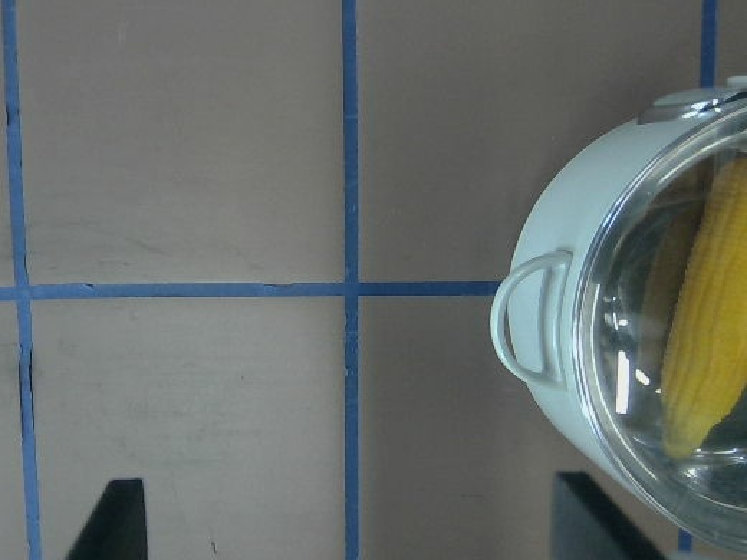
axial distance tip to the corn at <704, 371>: 217 millimetres
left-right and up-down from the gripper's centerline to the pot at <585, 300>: 134 millimetres right, then 15 millimetres up
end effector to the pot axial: 174 millimetres
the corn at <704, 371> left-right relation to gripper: Right
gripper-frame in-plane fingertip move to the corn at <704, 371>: 225 millimetres right, then 34 millimetres down
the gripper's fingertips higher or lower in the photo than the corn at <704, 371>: Lower
